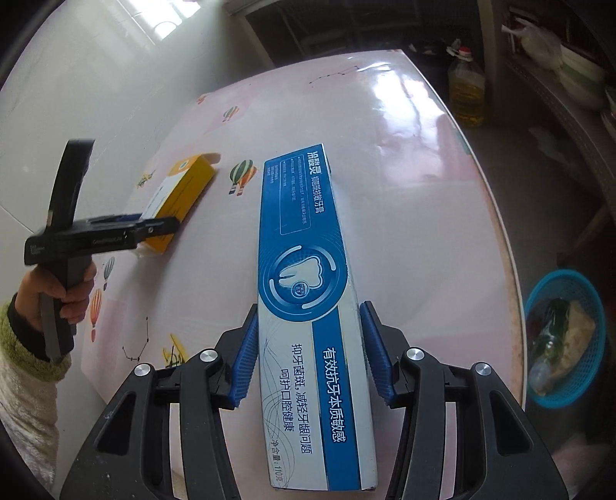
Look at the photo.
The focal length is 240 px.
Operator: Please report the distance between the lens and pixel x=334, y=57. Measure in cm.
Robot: Estimated at 32.3 cm.
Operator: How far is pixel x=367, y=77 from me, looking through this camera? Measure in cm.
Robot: About 24.6 cm from the camera.
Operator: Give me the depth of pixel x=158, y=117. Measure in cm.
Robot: The camera is 44.1 cm from pixel x=158, y=117.
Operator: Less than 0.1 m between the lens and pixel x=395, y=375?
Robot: yes
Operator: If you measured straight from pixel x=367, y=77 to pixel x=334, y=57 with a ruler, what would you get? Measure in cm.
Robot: About 15.2 cm, straight-line.
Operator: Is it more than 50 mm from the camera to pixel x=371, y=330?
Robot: yes
